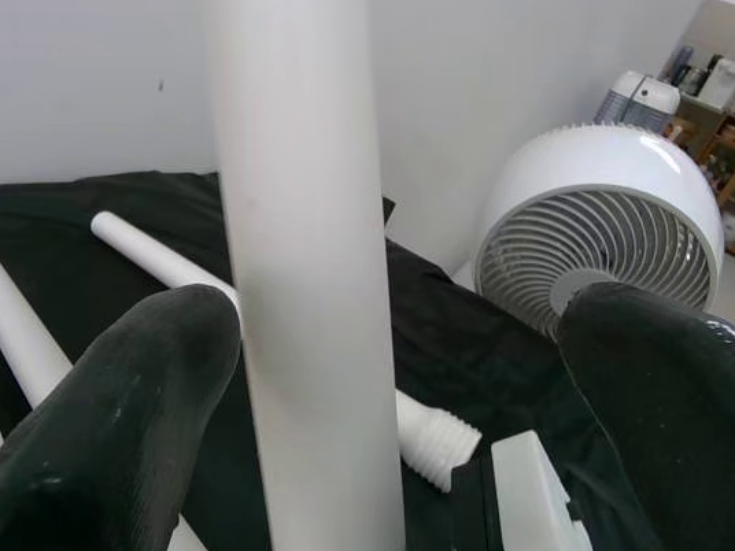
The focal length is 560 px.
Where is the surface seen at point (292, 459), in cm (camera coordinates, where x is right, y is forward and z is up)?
(-1.4, 10.8, -3.6)

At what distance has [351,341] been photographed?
0.341ft

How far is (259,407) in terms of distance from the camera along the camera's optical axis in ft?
0.359

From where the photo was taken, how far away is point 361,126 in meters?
0.101

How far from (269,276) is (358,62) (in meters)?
0.041

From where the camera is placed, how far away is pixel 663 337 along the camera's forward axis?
7.6cm

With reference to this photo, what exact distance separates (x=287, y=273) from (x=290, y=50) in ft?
0.124

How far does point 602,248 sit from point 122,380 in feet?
2.034

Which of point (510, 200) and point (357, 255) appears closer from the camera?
point (357, 255)

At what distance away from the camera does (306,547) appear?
0.368ft

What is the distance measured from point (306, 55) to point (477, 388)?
51.0cm

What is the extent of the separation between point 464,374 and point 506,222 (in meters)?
0.168

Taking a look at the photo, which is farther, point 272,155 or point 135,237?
point 135,237

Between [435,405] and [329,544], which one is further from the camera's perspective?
[435,405]

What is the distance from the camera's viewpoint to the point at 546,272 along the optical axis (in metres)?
0.625

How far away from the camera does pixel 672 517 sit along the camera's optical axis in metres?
0.072

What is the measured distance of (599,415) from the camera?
0.088 m

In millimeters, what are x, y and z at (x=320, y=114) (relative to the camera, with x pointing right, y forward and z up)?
(-8, 96, 28)

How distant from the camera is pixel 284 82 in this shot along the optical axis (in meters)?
0.093

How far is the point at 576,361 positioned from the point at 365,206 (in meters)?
0.045

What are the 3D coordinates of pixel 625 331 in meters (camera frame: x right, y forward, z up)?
(0.039, 0.084, -0.008)
